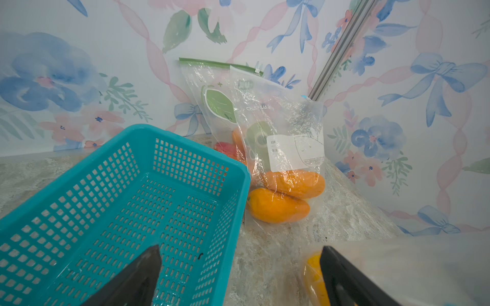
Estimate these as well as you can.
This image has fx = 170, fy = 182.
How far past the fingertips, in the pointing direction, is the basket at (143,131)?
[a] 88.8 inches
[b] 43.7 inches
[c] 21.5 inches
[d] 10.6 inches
d
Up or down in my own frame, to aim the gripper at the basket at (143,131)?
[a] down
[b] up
a
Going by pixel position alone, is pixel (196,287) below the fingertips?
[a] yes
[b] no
a
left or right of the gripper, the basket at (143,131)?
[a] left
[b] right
a
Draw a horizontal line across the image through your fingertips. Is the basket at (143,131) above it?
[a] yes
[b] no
a
